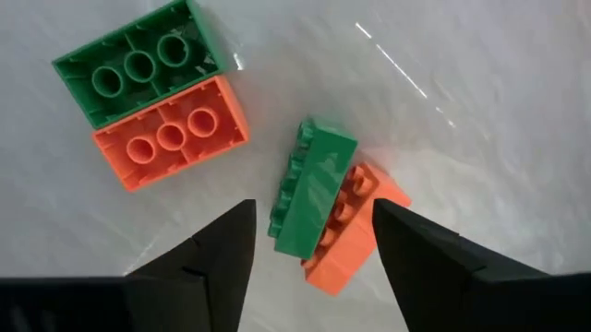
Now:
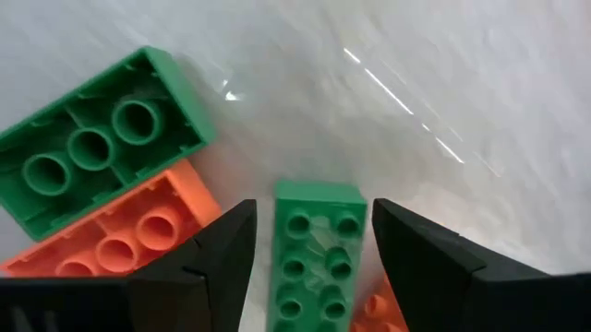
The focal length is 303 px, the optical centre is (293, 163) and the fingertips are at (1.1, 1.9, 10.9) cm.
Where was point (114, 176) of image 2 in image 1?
[153, 89]
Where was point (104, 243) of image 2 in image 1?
[163, 128]
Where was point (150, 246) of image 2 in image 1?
[195, 133]
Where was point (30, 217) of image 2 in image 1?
[92, 111]
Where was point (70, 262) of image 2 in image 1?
[138, 138]
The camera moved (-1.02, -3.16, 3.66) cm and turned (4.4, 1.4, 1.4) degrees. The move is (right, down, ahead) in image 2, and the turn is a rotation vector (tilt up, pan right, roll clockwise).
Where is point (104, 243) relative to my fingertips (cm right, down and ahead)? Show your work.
Match in image 1: (163, 128)
Lens distortion: small
Without the rotation = (163, 128) rotated by (-4.4, -1.4, -1.4) degrees = (154, 154)
Shift in y = 154 - 243 = -89 px
Pixels from centre = 154 - 163 = -9 px
Depth = (focal length * move down - pixels from centre * move ahead) / shift = (303 * (-3.16) - (-9) * 3.66) / (-89) = (-957.48 - (-32.94)) / (-89) = -924.54 / (-89) = 10.4 cm
Right of the camera = (x - centre x) * depth / focal length = (104 - 293) * 10.4 / 303 = -6.5 cm
Down from the camera = (y - centre y) * depth / focal length = (243 - 163) * 10.4 / 303 = 2.7 cm
Offset = (right, down, depth) - fingertips = (-6.5, 2.7, 10.4) - (1.1, 1.9, 10.9) = (-7.6, 0.8, -0.5) cm
Between the fingers? no
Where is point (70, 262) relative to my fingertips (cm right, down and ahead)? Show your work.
Match in image 1: (138, 138)
Lens distortion: small
Without the rotation = (138, 138) rotated by (-4.4, -1.4, -1.4) degrees = (129, 165)
Shift in y = 165 - 262 = -97 px
Pixels from centre = 165 - 163 = 2 px
Depth = (focal length * move down - pixels from centre * move ahead) / shift = (303 * (-3.16) - 2 * 3.66) / (-97) = (-957.48 - 7.32) / (-97) = -964.8 / (-97) = 9.9 cm
Right of the camera = (x - centre x) * depth / focal length = (70 - 293) * 9.9 / 303 = -7.3 cm
Down from the camera = (y - centre y) * depth / focal length = (262 - 163) * 9.9 / 303 = 3.2 cm
Offset = (right, down, depth) - fingertips = (-7.3, 3.2, 9.9) - (1.1, 1.9, 10.9) = (-8.4, 1.3, -1.0) cm
Between the fingers? no
